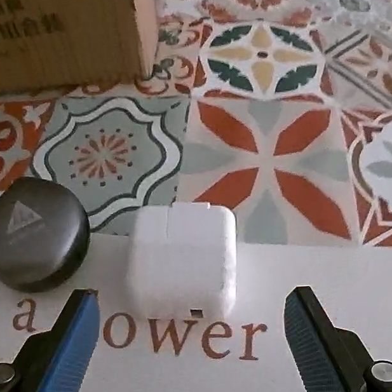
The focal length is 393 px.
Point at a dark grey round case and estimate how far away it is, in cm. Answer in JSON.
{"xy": [35, 241], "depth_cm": 16.0}
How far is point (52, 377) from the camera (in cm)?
7.7
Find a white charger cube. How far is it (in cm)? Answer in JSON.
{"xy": [185, 260], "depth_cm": 14.9}
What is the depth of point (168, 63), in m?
0.265
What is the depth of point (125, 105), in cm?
24.3
